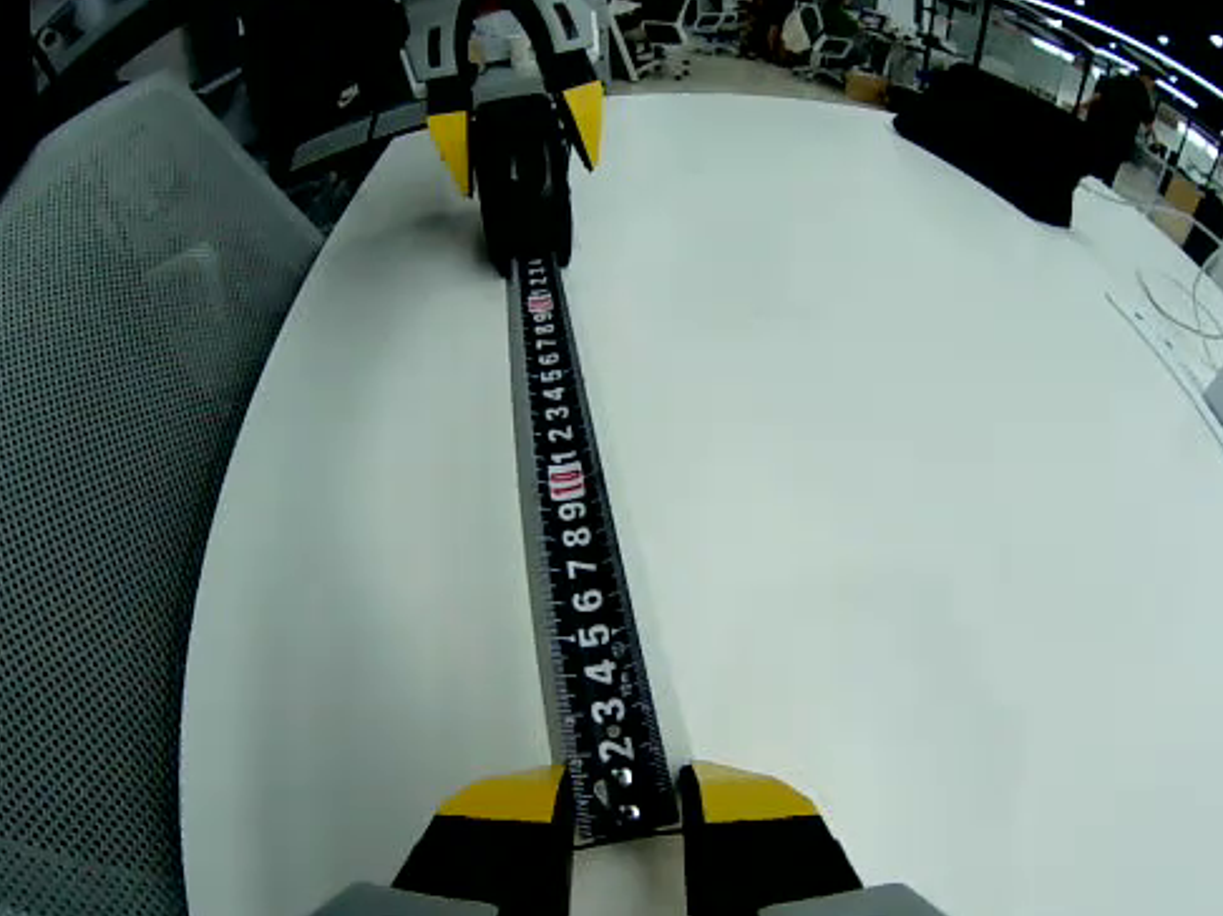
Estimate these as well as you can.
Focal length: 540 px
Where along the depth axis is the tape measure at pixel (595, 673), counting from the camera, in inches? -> Approximately 5.3 in
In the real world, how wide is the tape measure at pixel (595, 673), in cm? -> Approximately 2.6 cm
